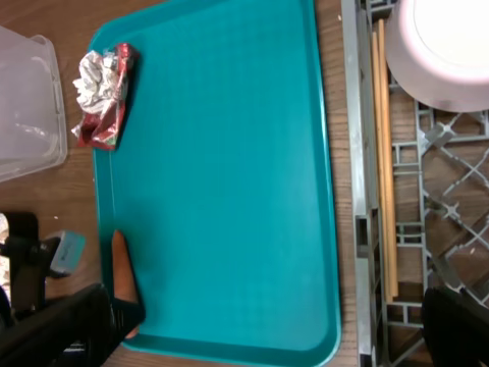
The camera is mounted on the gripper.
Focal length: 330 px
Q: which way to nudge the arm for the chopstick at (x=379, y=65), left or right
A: right
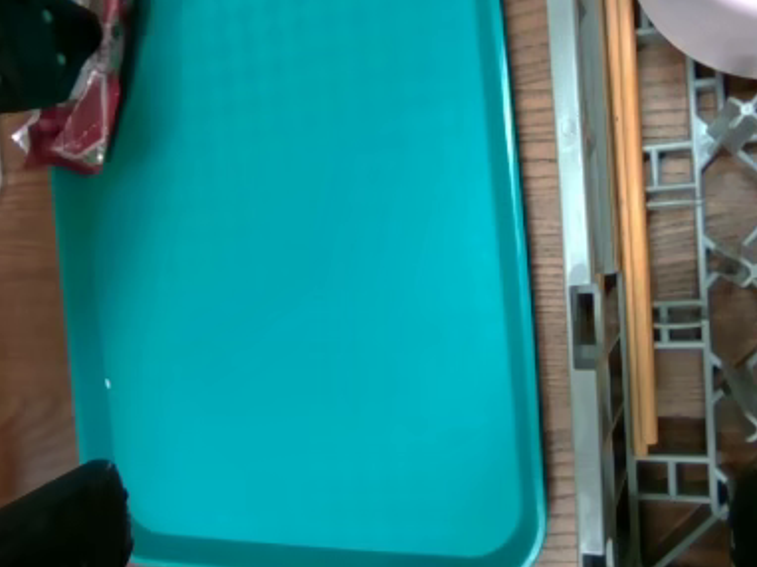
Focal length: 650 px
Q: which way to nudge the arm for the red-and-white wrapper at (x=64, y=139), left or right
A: left
